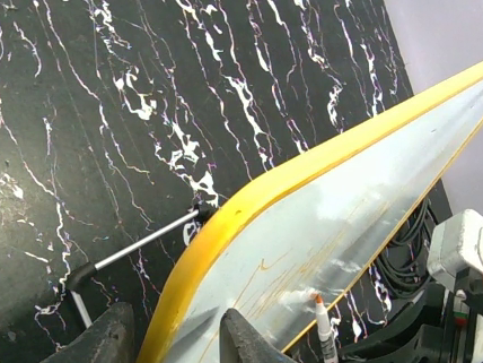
(1) Reading the photo row by row from the bottom, which of the white marker at pixel (328,349) or the thin metal rod at pixel (142,242) would you reach first?
Solution: the white marker
(2) Counting pixel columns from the left edge, does the thin metal rod at pixel (142,242) come before the middle column?
Solution: yes
(3) Reading the picture upward from its lower edge, which comes last, the thin metal rod at pixel (142,242) or the white marker at pixel (328,349)?
Solution: the thin metal rod
(4) Which of the two gets the smaller horizontal pixel coordinate, the thin metal rod at pixel (142,242) or the white marker at pixel (328,349)?
Solution: the thin metal rod
(5) If you cut the picture in two and binned the half without the white marker at pixel (328,349), which half, left or right, did you bin?
Solution: left
